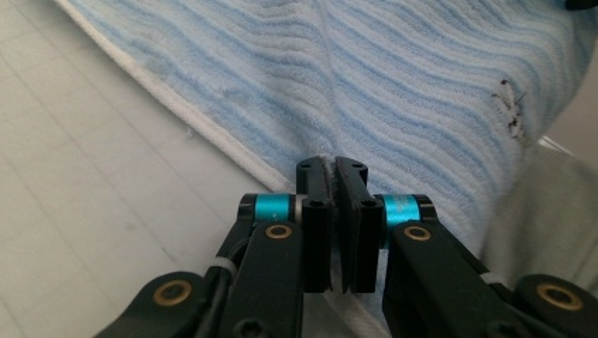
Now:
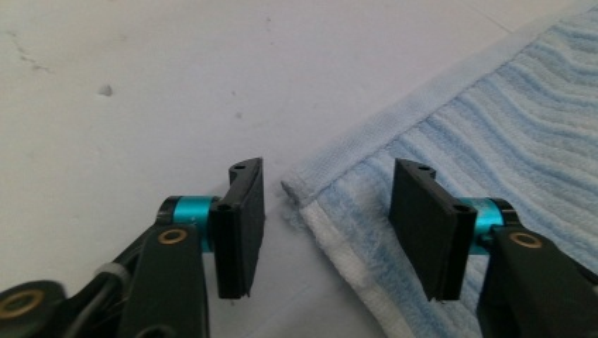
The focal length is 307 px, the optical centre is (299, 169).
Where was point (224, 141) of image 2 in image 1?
out of view
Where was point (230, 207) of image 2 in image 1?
on the gripper
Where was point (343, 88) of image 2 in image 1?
out of view
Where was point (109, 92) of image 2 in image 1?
out of view
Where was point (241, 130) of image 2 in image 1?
out of view
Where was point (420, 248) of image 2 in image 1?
on the gripper
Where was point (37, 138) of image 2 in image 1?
out of view
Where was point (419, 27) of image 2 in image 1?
out of view
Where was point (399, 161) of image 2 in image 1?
on the gripper
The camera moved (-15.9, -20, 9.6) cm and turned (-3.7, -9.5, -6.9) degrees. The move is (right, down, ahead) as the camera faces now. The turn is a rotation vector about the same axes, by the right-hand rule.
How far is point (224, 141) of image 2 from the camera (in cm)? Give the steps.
Same point in image 1: out of view, so can't triangulate
Depth ~ 12.3 cm
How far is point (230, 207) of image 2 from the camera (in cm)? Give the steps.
Same point in image 1: it moves with the camera, so can't triangulate
Depth ~ 7.1 cm
